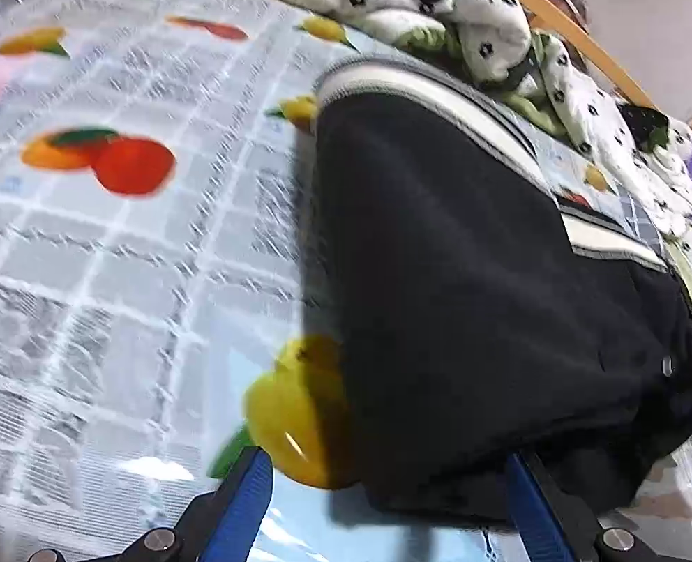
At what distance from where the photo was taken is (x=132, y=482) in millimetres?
100

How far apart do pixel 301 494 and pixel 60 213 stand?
14.6cm

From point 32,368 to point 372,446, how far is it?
11.2 centimetres

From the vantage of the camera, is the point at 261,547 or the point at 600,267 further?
the point at 600,267

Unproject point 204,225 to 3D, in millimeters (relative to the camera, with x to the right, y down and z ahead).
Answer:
(-62, -26, 182)

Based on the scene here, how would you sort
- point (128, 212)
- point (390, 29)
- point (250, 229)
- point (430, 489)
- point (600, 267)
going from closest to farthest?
point (430, 489)
point (128, 212)
point (250, 229)
point (600, 267)
point (390, 29)

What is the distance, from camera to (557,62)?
2.207 ft

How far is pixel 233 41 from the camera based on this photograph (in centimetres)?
34.4

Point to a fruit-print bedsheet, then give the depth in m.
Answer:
(47, 251), 0.137 m

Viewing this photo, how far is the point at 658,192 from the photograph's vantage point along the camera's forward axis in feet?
2.987

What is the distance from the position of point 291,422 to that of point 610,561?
105mm

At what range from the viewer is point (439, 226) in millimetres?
163

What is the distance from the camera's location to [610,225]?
39.0 cm

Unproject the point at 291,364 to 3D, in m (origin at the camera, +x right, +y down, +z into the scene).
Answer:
(-0.020, 0.030, 0.153)

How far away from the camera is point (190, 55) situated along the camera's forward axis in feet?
0.966

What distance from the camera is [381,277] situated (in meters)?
0.150

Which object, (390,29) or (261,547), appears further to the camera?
(390,29)

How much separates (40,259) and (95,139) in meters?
0.087
